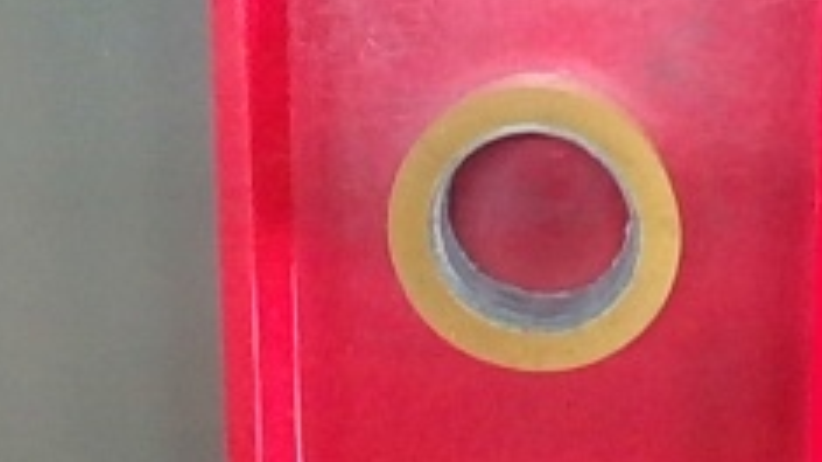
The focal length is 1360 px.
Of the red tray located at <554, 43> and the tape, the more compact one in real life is the tape.
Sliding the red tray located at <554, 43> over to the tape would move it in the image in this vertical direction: down.
